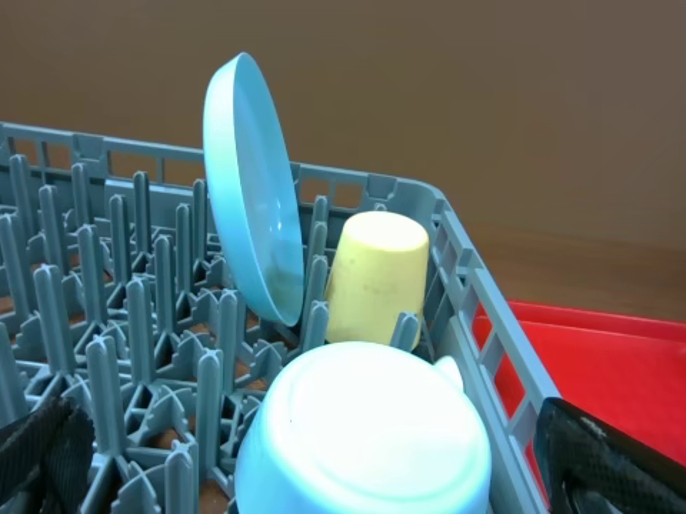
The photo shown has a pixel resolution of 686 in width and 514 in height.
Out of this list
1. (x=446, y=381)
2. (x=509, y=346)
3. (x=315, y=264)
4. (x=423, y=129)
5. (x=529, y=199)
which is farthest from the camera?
(x=529, y=199)

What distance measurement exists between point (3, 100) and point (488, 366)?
61.0 centimetres

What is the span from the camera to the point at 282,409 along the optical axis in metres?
0.192

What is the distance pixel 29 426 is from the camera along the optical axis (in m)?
0.074

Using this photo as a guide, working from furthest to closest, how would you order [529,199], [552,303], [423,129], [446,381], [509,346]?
[529,199] > [423,129] > [552,303] > [509,346] > [446,381]

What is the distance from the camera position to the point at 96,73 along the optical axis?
522 millimetres

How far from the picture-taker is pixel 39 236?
397 mm

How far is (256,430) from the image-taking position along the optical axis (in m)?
0.190

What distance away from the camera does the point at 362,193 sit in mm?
454

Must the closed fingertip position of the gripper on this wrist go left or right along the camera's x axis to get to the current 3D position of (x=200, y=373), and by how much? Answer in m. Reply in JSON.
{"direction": "left", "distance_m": 0.062}

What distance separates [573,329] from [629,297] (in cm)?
13.6

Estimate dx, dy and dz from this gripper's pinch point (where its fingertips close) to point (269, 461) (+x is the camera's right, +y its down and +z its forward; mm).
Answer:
(-21, 45, 81)

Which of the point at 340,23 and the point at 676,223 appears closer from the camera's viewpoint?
the point at 340,23

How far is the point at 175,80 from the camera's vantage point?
1.744 ft

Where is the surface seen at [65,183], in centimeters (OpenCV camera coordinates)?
(-27.3, -7.2, 43.8)

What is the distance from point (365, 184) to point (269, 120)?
126 mm

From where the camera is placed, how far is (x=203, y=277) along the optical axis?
41.6cm

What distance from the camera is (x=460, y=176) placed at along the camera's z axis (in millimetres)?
611

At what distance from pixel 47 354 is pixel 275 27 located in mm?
406

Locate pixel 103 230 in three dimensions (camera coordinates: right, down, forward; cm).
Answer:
(-23.2, -2.6, 43.5)

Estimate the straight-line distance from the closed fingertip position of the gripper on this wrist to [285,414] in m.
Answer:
0.101

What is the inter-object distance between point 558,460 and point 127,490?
0.690 ft

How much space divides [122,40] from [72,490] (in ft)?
1.795

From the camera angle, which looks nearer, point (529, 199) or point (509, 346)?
point (509, 346)

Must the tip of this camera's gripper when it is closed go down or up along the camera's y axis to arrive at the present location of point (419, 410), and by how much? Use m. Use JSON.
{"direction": "down", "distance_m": 0.033}

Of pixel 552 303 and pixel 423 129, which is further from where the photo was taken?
pixel 423 129

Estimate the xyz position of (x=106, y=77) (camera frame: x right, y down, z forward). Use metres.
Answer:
(-0.278, -0.211, 0.525)
